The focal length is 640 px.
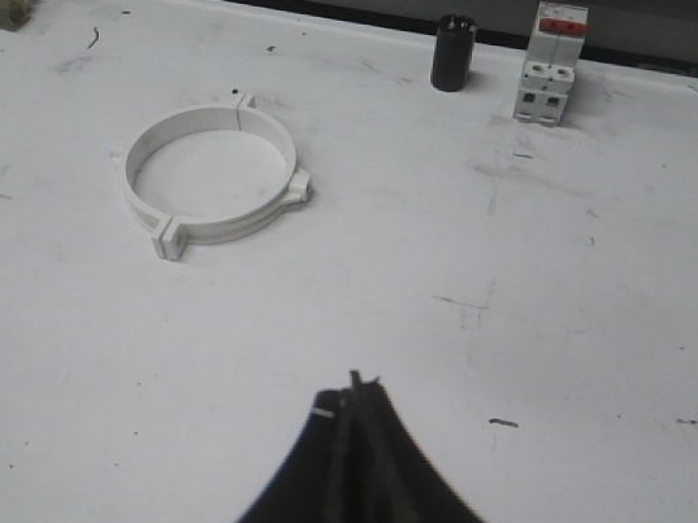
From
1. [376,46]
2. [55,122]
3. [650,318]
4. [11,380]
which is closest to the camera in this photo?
[11,380]

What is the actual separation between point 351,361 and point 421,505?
29.3 centimetres

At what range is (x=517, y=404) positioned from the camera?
1.157 feet

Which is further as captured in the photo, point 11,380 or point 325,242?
point 325,242

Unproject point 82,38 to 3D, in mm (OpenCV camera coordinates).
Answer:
(-233, -196, 563)

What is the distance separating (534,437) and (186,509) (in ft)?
0.596

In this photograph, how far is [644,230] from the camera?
0.431 m

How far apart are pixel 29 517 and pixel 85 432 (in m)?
0.046

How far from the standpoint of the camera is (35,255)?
414 mm

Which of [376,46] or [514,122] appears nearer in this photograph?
[514,122]

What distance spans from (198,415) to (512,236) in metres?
0.230

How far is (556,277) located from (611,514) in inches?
5.71

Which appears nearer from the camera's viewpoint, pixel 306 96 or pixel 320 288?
pixel 320 288

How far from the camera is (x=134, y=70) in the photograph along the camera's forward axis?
21.06 inches

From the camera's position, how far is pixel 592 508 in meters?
0.318

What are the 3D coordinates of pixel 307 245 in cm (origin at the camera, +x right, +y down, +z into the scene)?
(-2.7, -1.0, 42.1)

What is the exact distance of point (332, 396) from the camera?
106mm

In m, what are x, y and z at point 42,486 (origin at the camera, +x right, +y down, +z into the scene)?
(-0.153, 0.112, 0.321)

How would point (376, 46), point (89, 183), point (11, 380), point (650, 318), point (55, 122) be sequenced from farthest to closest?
point (376, 46)
point (55, 122)
point (89, 183)
point (650, 318)
point (11, 380)

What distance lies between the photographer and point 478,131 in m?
0.493

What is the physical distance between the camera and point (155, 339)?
0.375 meters

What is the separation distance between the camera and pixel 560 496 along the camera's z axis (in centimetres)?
32.2

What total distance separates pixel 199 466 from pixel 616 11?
0.464 meters
